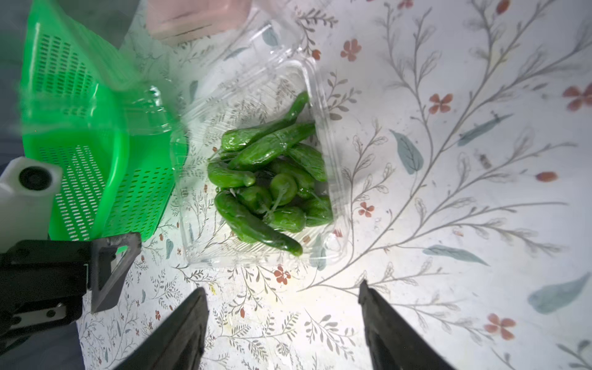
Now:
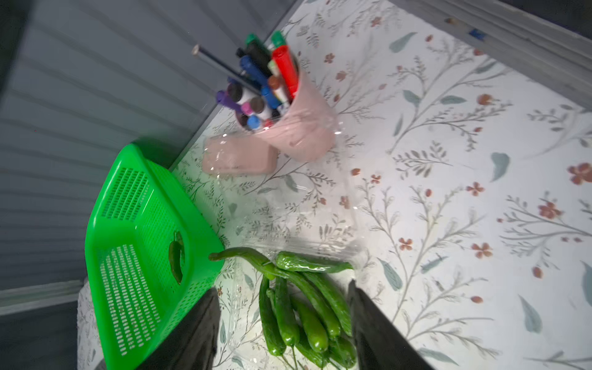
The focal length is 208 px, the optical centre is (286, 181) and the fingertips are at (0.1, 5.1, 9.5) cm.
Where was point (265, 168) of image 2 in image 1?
[228, 8]
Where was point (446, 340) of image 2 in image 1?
[477, 234]
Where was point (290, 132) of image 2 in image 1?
out of view
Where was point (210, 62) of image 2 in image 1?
out of view
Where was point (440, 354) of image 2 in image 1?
[462, 252]
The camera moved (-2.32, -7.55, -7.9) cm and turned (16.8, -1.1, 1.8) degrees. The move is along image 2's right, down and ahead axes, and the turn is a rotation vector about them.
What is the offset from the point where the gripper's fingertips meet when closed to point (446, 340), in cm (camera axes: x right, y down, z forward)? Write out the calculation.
Match in image 1: (477, 234)
Lens distortion: small
Corrected for the turn = (477, 234) rotated by (-16.8, 1.1, -1.8) degrees = (513, 301)
Disparity in x = 513 - 446 = 67 px
Pixels from centre = 513 - 286 = 227 px
Depth = (focal length · move right - pixels from centre · move ahead) / disparity = (208 · (-2.32) - 227 · (-7.9)) / 67 = (-482.56 - (-1793.3)) / 67 = 1310.74 / 67 = 19.6 cm
Right of the camera ≈ 15.2 cm
Down from the camera ≈ 14.0 cm
Offset = (right, down, depth) - fingertips = (15.2, 14.0, 19.6) - (0.1, 5.1, 9.5) = (15.1, 8.9, 10.1) cm
If I closed now, would that point be between the fingertips? no
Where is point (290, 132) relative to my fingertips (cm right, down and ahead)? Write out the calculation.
Match in image 1: out of view, so can't triangulate
Depth by eye ≈ 23.0 cm
Right of the camera ≈ 0.4 cm
Down from the camera ≈ -5.0 cm
Offset = (right, down, depth) - fingertips = (0.4, -5.0, 23.0) - (0.1, 5.1, 9.5) = (0.3, -10.1, 13.5) cm
If I closed now, would that point be between the fingertips? no
